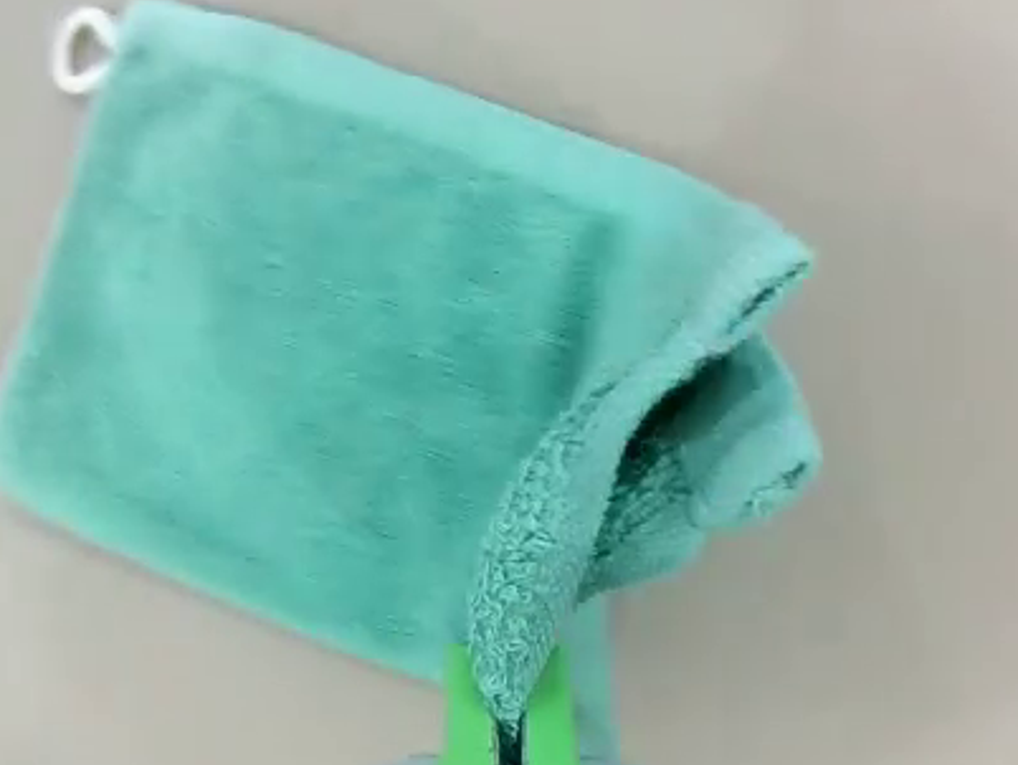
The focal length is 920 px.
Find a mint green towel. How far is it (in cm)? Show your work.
Location: (393, 360)
Edge pixels: (324, 641), (513, 114)
Size in the image = sqrt((513 - 324)**2 + (641 - 114)**2) = 560 px
Physical size ~ 17.9 cm
Depth = focal length * physical size / size in the image = 920 * 17.9 / 560 = 29.4 cm
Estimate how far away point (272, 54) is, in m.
0.266
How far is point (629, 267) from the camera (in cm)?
27.8
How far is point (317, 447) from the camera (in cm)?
28.4
